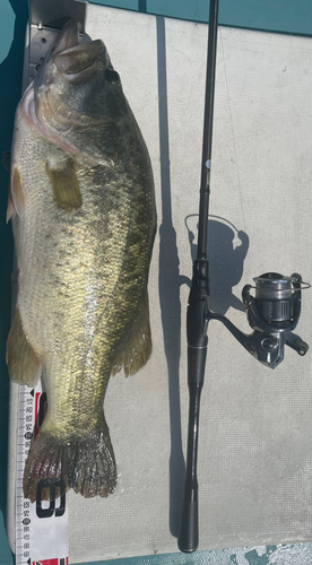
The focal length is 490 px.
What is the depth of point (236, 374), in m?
0.824
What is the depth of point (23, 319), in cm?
65.0
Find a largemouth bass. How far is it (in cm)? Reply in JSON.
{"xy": [78, 258], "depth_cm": 61.4}
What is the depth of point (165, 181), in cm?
82.1
